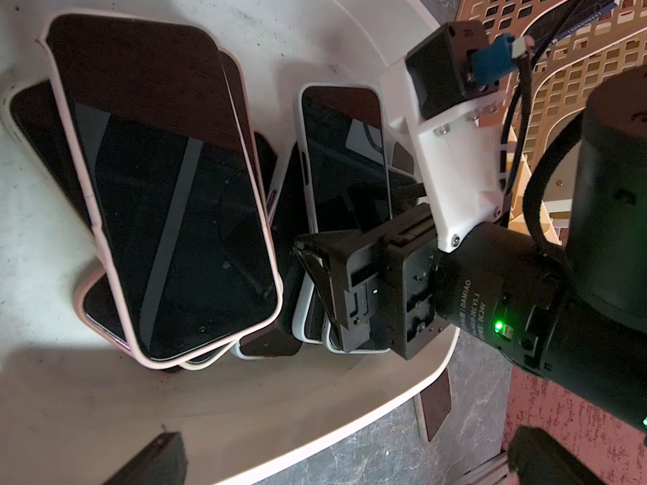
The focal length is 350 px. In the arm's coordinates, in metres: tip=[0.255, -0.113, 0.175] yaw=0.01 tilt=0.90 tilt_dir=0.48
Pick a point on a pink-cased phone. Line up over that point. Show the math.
Pink-cased phone: pixel (140, 357)
Going straight down, the gripper lands at: (187, 349)
Offset right in the image ≈ -0.018 m
Offset up in the image ≈ 0.001 m
Image right, in the arm's axes = (cos(yaw), sin(yaw)) = (cos(0.01), sin(0.01)) = (1.000, 0.010)
Image up, in the arm's axes = (-sin(yaw), cos(yaw)) = (-0.010, 1.000)
Move = offset right · image right + offset up · image up = -0.018 · (1.000, 0.010) + 0.001 · (-0.010, 1.000) = (-0.018, 0.001) m
Target = tip + move = (0.255, -0.113) + (-0.018, 0.001) = (0.237, -0.112) m
Distance to move = √((-0.018)² + 0.001²) = 0.018 m
Lined up already (within 0.02 m)? 0.018 < 0.02, so yes
